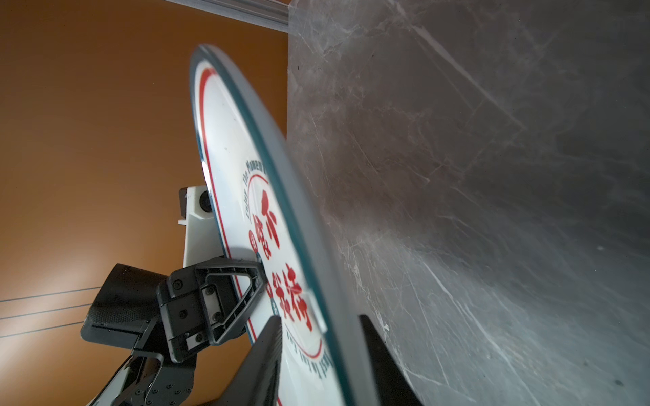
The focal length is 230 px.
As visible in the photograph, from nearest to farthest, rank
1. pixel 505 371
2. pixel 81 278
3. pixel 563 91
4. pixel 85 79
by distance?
pixel 563 91 < pixel 505 371 < pixel 85 79 < pixel 81 278

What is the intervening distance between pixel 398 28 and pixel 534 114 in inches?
5.88

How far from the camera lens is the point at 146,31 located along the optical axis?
0.492 metres

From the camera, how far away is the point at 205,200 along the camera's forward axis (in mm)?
229

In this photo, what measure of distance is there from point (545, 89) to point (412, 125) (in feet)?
0.302

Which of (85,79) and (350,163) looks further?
(85,79)

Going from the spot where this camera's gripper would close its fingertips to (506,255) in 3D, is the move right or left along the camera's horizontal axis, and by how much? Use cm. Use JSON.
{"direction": "right", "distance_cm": 11.8}

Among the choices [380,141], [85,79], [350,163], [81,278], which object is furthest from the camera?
[81,278]

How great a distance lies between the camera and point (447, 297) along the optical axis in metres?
0.177

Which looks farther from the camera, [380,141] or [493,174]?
[380,141]

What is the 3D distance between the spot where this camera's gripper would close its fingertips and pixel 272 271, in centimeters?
5.7

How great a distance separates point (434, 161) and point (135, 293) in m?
0.306

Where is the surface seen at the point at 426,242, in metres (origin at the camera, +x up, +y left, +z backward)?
(-0.036, -0.093, -0.194)

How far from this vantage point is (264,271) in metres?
0.166

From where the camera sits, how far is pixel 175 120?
0.534 metres

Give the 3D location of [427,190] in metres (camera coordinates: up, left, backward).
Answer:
(0.005, -0.093, -0.193)

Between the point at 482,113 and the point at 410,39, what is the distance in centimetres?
10.1

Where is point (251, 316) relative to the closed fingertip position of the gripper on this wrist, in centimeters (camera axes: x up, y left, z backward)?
(-4.4, 5.4, -9.7)

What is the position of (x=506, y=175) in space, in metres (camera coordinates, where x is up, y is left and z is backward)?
(0.012, -0.116, -0.139)

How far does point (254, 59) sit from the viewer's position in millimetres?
582

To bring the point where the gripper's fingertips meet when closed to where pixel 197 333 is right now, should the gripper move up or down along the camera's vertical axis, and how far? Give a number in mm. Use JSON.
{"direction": "down", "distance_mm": 59}

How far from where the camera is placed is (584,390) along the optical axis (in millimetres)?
111

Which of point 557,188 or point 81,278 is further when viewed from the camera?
point 81,278

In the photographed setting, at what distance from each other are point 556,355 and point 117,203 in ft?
2.294

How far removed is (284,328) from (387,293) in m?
0.130

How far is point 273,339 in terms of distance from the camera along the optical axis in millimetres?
79

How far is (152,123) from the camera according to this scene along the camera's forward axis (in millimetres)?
518
